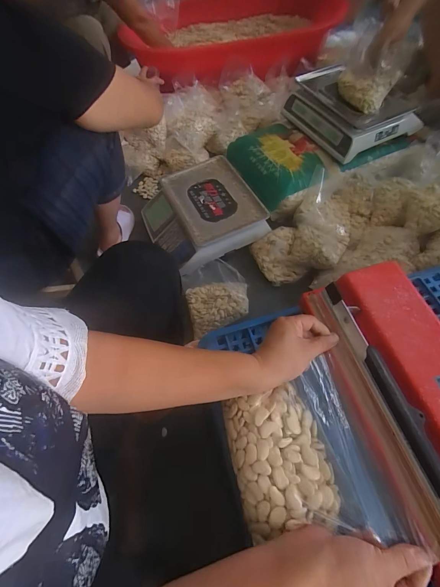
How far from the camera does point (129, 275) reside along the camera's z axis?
16.52 inches

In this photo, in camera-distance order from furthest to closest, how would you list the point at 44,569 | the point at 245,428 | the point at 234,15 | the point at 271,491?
the point at 234,15 → the point at 245,428 → the point at 271,491 → the point at 44,569

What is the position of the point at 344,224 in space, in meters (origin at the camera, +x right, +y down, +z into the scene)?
(0.380, -0.212, 0.881)

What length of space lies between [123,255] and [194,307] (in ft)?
1.303

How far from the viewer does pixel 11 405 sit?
0.192 metres

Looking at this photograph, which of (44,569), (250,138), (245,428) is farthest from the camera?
(250,138)

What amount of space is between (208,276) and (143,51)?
1.065 meters

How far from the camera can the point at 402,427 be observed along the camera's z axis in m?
0.328

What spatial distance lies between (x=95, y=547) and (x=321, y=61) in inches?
64.19

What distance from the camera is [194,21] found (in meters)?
1.336

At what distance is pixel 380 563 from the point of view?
0.257 metres

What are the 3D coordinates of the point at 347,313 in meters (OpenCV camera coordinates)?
(0.172, 0.028, 0.389)

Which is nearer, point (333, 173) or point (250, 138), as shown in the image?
point (333, 173)

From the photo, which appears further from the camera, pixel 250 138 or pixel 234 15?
pixel 234 15

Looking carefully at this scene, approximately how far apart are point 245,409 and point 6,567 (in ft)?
0.845

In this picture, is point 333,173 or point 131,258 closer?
point 131,258

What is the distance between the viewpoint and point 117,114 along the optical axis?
0.603m

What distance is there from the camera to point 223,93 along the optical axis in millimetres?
1193

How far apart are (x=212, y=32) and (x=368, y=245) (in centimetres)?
130.5

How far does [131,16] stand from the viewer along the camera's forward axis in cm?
107.5

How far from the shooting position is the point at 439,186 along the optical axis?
0.779 metres

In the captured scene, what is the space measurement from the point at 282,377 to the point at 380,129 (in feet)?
2.861

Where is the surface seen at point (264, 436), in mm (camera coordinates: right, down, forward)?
(53, 170, 342)
